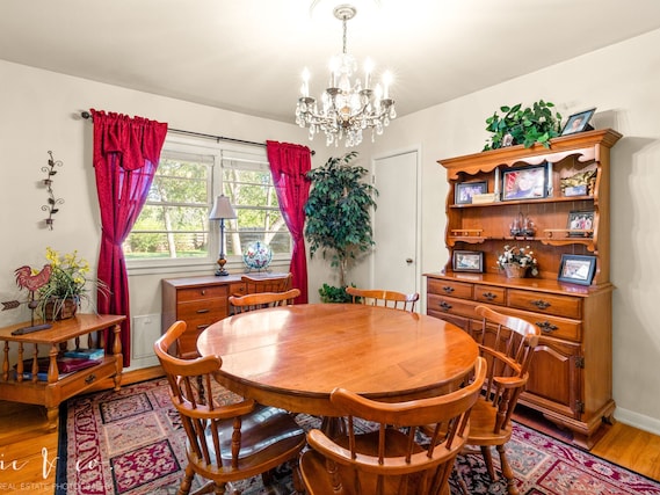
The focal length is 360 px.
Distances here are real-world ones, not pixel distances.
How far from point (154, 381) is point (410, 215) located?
3.03 meters

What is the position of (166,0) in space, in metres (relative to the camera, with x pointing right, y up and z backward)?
(-0.94, 1.42, -2.02)

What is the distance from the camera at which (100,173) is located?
299cm

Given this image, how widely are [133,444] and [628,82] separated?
159 inches

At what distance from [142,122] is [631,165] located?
389 cm

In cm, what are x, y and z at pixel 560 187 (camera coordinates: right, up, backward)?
(175, 46, -280)

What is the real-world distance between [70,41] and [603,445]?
14.5ft

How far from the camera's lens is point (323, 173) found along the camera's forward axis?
4.25 metres

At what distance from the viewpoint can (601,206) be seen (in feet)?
8.22

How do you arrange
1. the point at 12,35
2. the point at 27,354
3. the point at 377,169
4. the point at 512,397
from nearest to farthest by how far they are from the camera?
the point at 512,397, the point at 12,35, the point at 27,354, the point at 377,169

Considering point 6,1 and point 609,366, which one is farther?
point 609,366

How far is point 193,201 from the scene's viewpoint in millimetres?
3641

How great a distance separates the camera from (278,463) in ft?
4.53

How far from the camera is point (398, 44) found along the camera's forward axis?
8.30ft

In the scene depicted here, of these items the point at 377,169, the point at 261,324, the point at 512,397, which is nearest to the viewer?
the point at 512,397

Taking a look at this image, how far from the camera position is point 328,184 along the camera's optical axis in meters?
4.16

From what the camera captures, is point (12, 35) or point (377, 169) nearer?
point (12, 35)

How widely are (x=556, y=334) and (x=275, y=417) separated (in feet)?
6.14

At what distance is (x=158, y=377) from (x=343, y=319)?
2063 mm

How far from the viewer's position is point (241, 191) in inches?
156

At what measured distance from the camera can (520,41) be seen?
2.56 m

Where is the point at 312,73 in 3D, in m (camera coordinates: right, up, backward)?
(-0.15, 1.45, -2.97)

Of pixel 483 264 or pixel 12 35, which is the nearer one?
pixel 12 35
